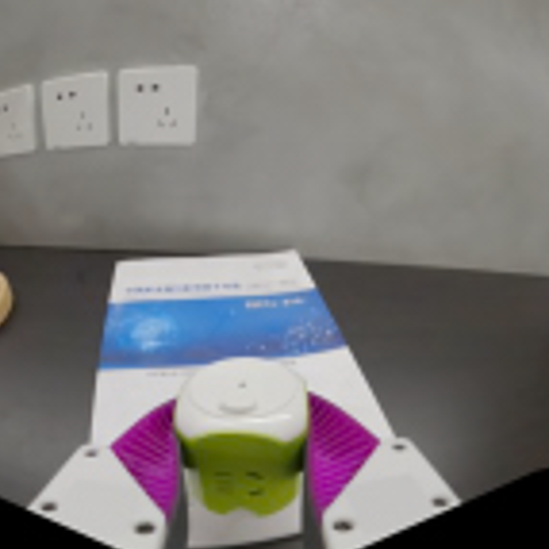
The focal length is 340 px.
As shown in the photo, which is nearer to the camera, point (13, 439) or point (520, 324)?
point (13, 439)

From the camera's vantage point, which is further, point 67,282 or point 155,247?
point 155,247

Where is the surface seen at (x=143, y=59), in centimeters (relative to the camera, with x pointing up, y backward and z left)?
(22.6, -27.9, 13.1)

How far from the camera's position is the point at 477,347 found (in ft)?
1.094

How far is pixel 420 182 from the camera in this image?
1.281 feet

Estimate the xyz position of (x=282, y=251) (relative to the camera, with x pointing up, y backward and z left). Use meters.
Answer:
(0.030, -0.432, -0.010)

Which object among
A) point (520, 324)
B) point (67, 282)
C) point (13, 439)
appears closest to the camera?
point (13, 439)

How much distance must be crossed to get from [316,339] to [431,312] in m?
0.175

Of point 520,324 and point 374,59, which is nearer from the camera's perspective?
point 374,59

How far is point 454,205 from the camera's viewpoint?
0.413m

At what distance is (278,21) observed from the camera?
0.272 meters

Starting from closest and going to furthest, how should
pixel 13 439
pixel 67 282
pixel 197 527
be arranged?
pixel 197 527
pixel 13 439
pixel 67 282

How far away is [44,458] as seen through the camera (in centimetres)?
17.8

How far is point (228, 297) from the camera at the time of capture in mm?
329

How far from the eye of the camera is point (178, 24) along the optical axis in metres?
0.262

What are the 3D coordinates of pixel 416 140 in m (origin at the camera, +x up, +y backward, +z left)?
(0.160, -0.359, -0.176)

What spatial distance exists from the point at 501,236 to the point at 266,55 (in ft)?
1.430

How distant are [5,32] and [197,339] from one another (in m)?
0.434

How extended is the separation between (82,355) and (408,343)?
0.326 meters

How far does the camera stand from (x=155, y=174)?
1.171 feet

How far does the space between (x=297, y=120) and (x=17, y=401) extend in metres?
0.394

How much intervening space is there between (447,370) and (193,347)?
0.253m

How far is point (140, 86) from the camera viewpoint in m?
0.294
